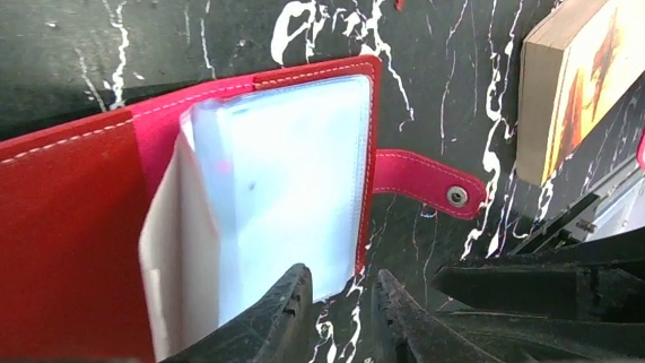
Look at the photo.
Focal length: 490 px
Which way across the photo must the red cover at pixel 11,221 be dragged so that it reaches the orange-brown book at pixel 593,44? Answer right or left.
right
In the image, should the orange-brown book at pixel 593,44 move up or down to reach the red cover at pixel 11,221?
down
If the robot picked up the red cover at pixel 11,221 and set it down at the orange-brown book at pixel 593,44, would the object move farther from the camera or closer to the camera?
farther
